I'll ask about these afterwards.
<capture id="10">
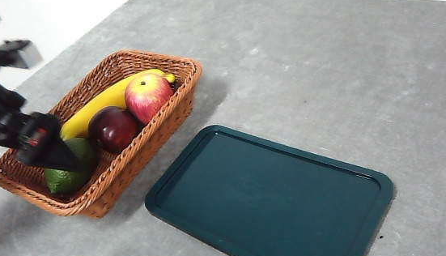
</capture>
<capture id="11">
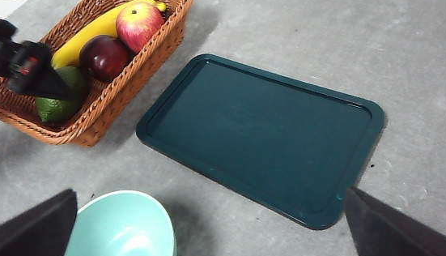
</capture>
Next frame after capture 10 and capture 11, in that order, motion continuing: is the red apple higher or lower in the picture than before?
higher
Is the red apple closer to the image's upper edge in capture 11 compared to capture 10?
yes
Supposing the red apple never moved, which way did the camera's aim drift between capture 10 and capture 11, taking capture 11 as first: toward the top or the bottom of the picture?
the top
